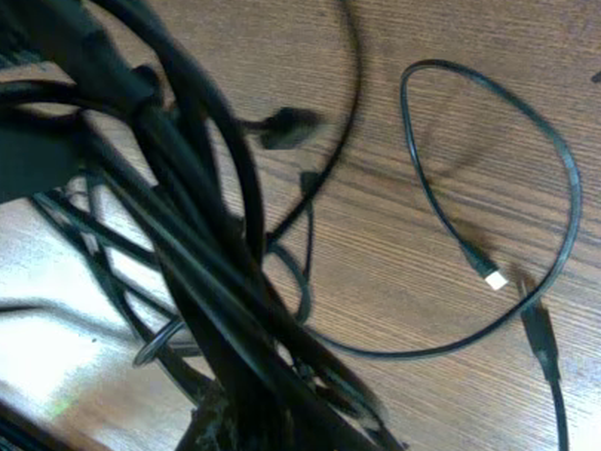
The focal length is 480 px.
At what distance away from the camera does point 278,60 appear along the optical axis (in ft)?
0.938

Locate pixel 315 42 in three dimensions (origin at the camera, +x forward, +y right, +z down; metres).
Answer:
(0.275, 0.008, -0.105)

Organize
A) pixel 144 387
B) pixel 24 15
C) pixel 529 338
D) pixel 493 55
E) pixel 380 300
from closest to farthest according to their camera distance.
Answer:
pixel 24 15 → pixel 493 55 → pixel 529 338 → pixel 380 300 → pixel 144 387

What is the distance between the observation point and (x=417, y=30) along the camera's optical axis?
0.254 metres

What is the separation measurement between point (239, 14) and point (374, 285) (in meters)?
0.184

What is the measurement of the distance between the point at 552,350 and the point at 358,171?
140 millimetres

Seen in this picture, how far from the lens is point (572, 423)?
26.7 centimetres

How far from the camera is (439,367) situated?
0.289 metres

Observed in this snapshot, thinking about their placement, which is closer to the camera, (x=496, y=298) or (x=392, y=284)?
(x=496, y=298)

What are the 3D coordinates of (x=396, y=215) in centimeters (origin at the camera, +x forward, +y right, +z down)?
(27.9, 5.4, -0.6)

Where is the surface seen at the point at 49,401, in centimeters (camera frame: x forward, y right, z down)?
(44.5, -24.1, 16.9)

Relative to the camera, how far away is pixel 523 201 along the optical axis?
25.3cm

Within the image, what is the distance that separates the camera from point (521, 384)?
27.3 centimetres

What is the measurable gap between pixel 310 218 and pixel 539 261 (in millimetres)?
126

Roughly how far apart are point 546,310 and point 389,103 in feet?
0.449

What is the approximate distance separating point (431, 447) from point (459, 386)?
0.153 ft

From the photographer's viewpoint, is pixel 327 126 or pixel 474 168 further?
pixel 327 126

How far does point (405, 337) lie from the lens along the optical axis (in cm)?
29.3

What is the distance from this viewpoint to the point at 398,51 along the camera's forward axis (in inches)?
10.23

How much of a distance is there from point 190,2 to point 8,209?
0.842 ft

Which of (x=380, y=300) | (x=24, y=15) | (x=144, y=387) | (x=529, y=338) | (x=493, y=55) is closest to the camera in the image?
(x=24, y=15)

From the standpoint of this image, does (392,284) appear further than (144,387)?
No

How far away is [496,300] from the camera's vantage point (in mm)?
268
